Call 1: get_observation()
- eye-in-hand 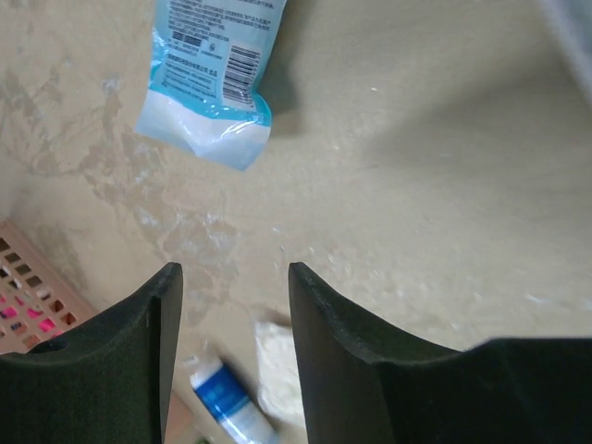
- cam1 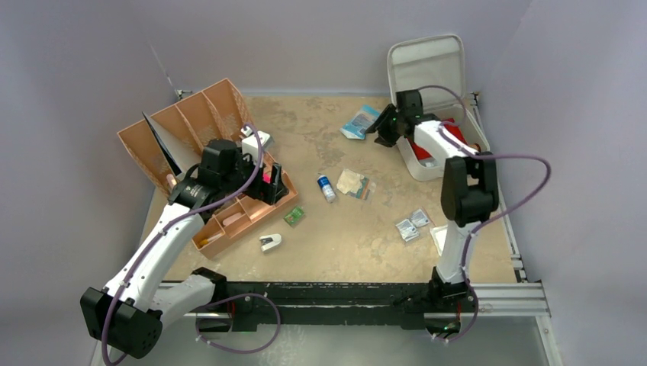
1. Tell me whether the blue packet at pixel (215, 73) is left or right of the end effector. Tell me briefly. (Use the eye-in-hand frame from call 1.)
Left!
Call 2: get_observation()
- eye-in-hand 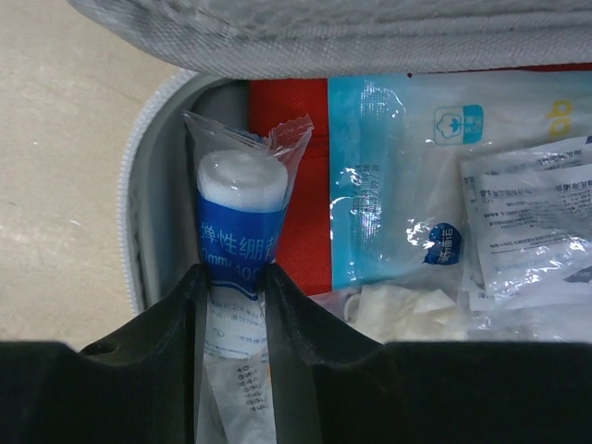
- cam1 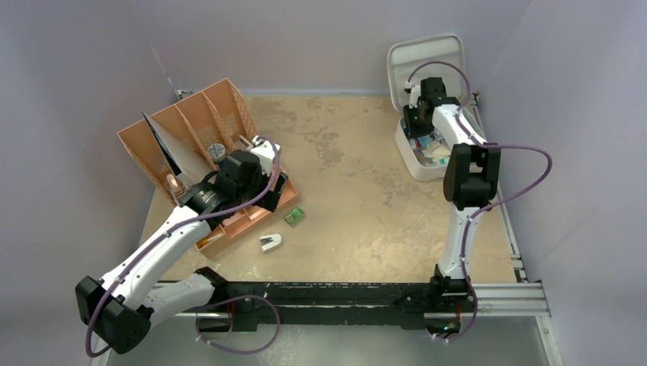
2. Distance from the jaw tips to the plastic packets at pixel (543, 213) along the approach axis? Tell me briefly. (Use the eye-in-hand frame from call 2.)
10 mm more.
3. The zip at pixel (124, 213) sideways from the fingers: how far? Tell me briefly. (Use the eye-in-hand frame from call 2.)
Best guess: 29 mm to the left.
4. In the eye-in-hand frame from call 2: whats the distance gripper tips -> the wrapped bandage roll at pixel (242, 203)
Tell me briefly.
approx 34 mm
